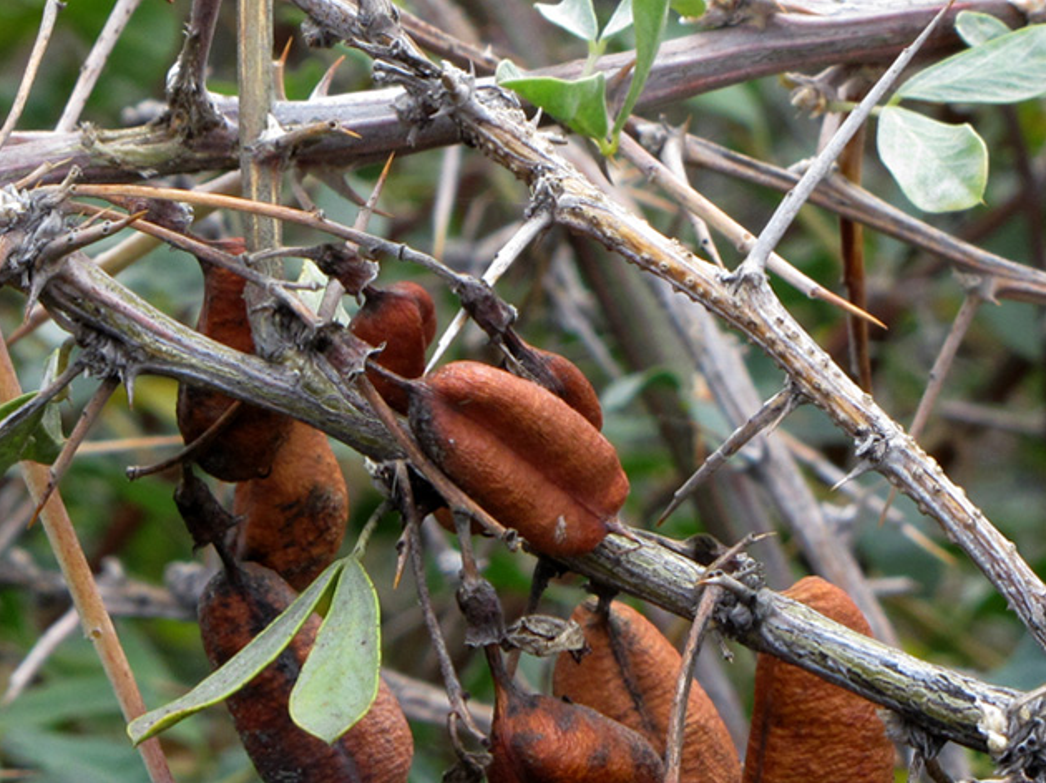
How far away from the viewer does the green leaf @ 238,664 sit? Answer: approx. 6.6 in
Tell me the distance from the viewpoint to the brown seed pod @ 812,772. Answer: approx. 6.8 in
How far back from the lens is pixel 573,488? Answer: approx. 6.7 in
